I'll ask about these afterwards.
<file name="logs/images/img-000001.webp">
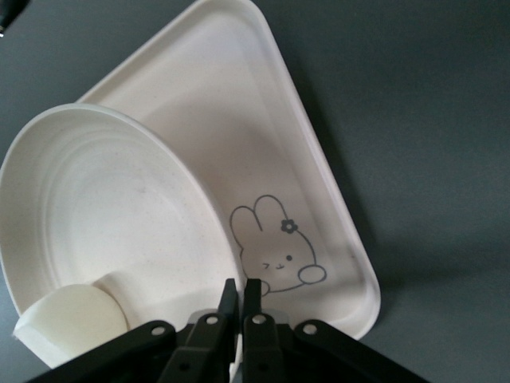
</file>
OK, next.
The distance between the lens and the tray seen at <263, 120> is 19 cm.
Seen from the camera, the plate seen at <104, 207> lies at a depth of 21 cm.
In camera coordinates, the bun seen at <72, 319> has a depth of 20 cm.
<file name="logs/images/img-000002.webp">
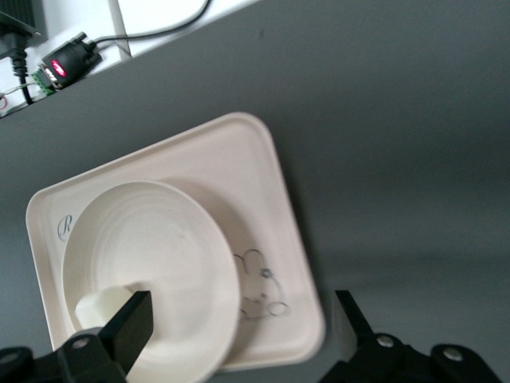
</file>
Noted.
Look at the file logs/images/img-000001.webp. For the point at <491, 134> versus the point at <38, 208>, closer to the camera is the point at <491, 134>.
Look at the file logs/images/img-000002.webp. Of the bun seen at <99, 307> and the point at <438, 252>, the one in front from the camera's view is the point at <438, 252>.
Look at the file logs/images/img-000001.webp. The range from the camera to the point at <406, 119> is 16 cm.
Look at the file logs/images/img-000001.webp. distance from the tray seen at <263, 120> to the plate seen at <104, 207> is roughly 12 cm
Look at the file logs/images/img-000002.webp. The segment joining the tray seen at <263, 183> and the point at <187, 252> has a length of 10 cm.
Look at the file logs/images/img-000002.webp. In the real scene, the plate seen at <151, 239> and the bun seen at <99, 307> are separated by 9 cm, point to point.
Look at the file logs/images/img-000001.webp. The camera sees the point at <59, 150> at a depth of 19 cm.
